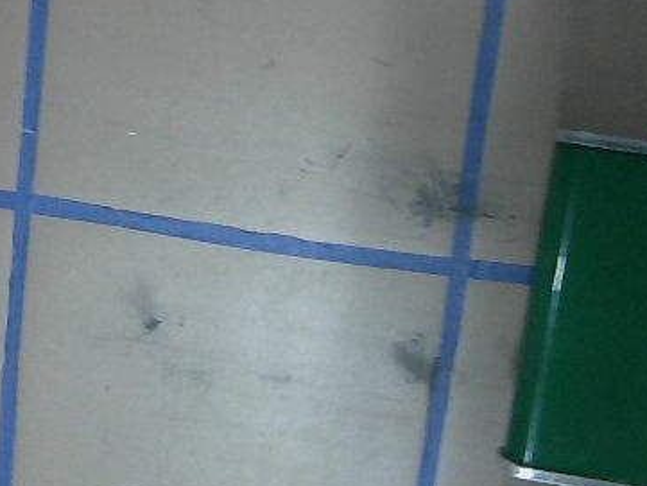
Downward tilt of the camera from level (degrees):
79
